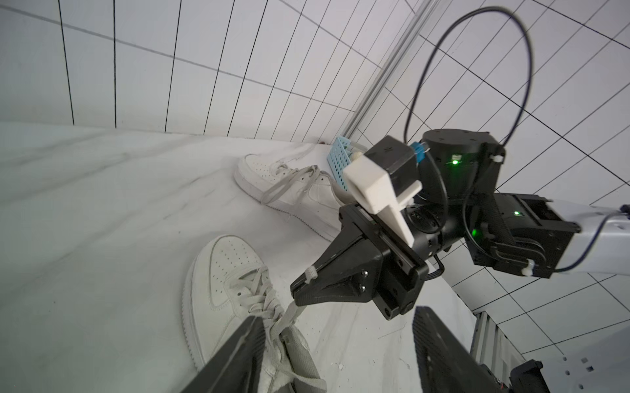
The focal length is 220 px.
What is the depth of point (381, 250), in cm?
17.2
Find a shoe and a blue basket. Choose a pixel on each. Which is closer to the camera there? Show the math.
Shoe: at (303, 193), depth ≈ 42.8 cm
Blue basket: at (338, 156), depth ≈ 65.9 cm
Depths: 42.8 < 65.9
Closer to the camera: shoe
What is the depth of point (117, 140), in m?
0.370
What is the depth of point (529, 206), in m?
0.229
